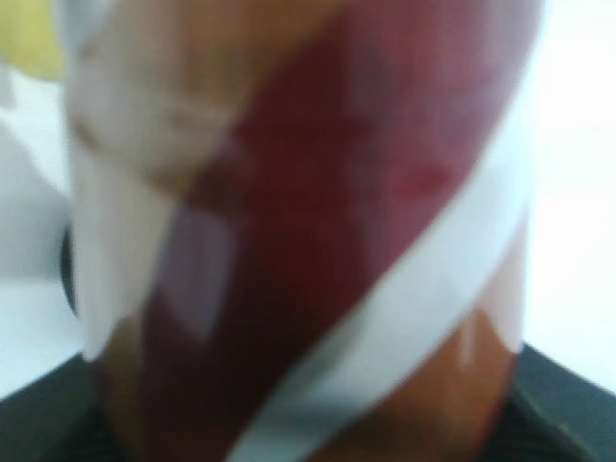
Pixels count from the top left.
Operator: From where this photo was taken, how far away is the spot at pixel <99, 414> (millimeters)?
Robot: It's 66 mm away.
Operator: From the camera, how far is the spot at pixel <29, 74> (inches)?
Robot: The spot at pixel <29, 74> sits about 8.0 in away.
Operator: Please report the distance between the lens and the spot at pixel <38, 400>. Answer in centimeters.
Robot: I'd estimate 7.0 cm.
